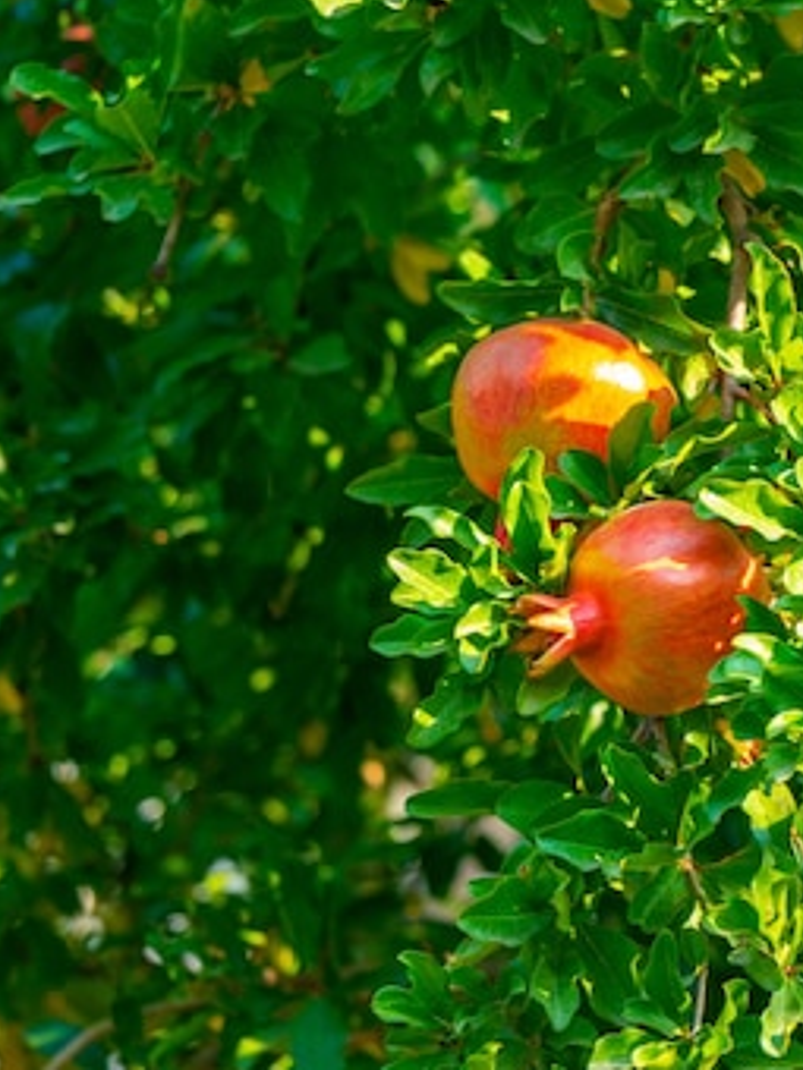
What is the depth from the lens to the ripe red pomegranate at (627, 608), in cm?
170.5
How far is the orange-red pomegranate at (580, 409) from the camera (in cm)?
176.5
